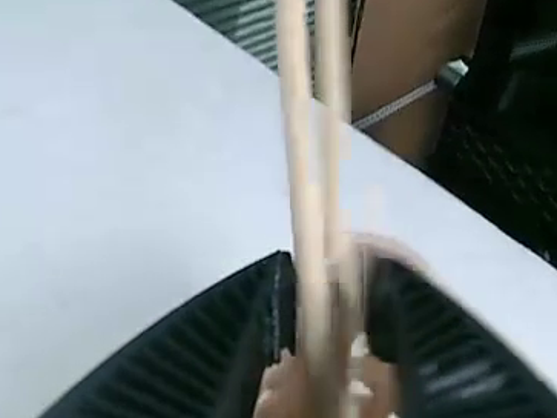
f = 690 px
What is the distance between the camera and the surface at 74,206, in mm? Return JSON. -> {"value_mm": 342}
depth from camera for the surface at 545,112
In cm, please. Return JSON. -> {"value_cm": 62}
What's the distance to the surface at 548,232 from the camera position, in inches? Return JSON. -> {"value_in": 26}
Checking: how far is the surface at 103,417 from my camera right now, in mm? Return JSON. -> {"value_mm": 91}
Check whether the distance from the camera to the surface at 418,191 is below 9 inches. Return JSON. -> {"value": false}
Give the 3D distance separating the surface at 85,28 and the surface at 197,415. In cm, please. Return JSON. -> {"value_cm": 40}
